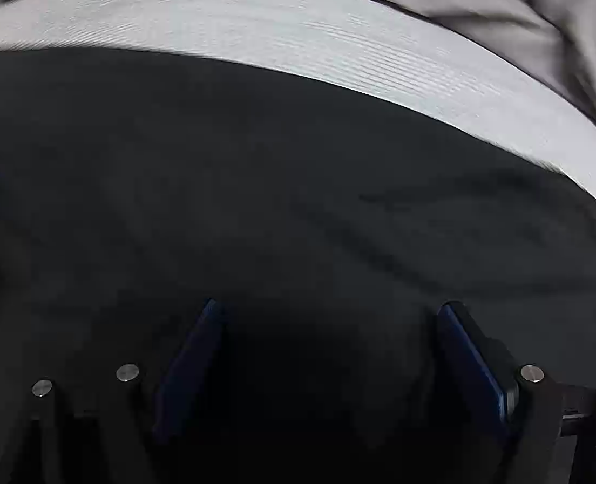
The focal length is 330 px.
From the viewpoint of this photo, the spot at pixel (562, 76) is 0.354 m away.
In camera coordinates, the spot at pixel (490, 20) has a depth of 0.351 m.
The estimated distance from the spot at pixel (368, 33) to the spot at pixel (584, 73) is 0.340 m.
